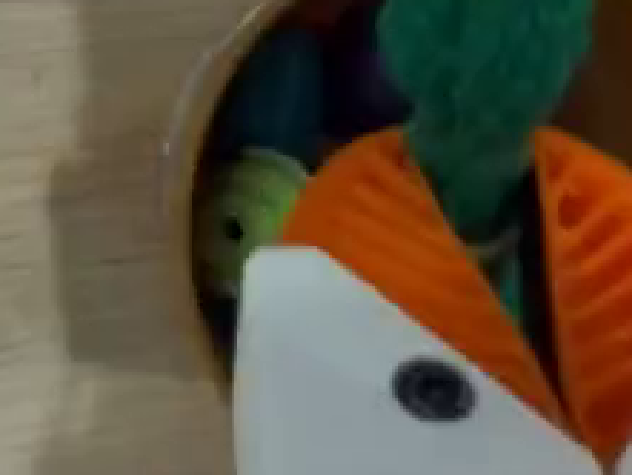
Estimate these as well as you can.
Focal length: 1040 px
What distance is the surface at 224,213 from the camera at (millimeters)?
286 millimeters or so.

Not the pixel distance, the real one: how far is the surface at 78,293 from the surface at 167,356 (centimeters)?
Around 3.4 centimeters, point to point.

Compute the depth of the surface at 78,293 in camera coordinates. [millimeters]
319 millimeters from the camera.

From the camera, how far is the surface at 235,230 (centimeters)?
Approximately 29.0 centimeters.

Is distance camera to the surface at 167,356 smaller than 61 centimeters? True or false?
True

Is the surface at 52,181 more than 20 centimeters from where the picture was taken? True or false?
True

